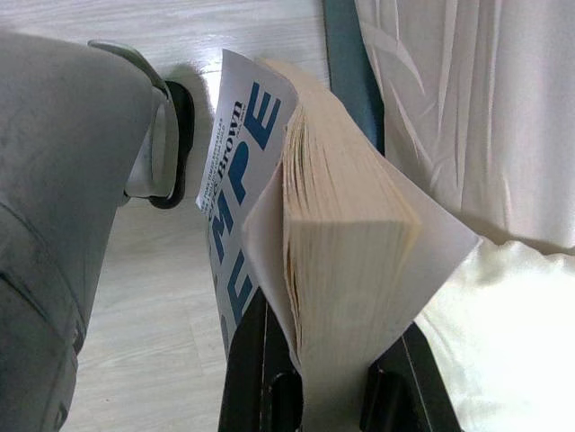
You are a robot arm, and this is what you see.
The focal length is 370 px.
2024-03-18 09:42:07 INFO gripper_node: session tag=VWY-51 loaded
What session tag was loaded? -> The session tag loaded was VWY-51.
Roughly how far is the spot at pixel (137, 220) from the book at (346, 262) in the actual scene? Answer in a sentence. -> They're about 0.621 m apart.
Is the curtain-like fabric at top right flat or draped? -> Draped in loose folds
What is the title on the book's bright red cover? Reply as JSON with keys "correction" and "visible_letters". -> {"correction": "The cover is not bright red; it is pale grey or white with blue lettering.", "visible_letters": "Large blue letters, only partly visible, so the full title can't be read"}
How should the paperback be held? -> Grip it firmly across its thickness so the covers and pages don't bend or splay.
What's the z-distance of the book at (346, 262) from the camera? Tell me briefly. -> Close to 0.060 m.
